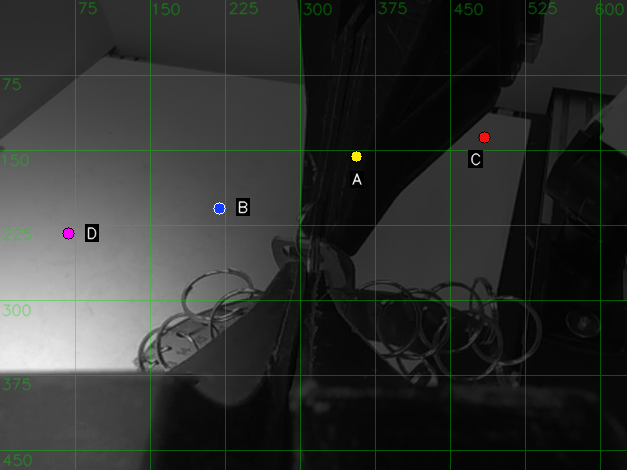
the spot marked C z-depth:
68.6 cm
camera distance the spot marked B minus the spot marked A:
47.8 cm
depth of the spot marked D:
62.5 cm
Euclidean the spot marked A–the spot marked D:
55.4 cm
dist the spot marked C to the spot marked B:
34.5 cm
